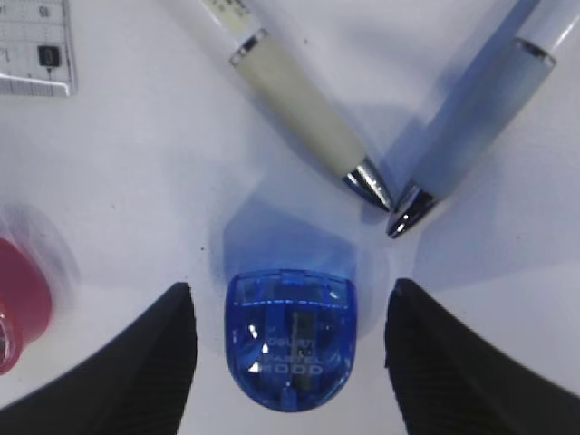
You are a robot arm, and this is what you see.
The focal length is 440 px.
The estimated depth of the blue sharpener at 288,340 from the camera is 121 mm.
The camera depth at the pink sharpener at 18,304 is 127 mm.
The estimated width of the blue sharpener at 288,340 is 36 mm.
